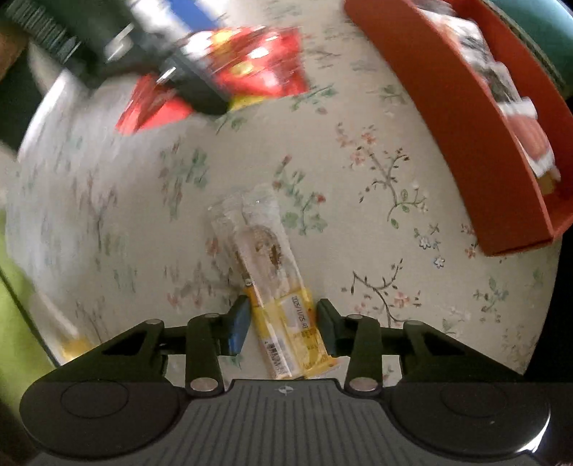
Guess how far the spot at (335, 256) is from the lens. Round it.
7 inches
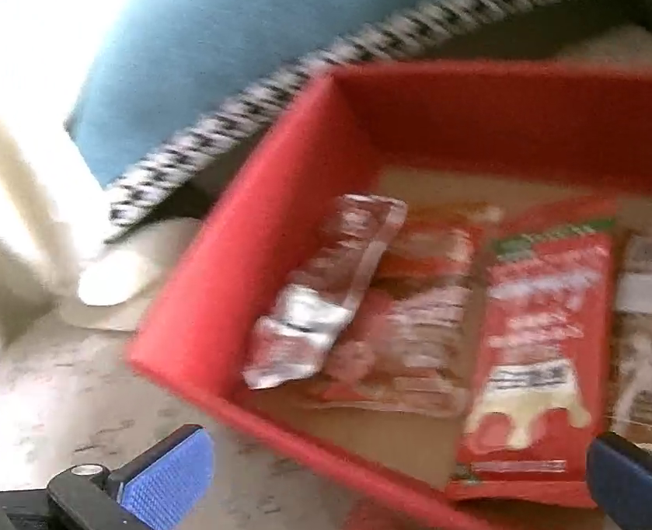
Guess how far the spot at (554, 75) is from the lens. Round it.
9 inches
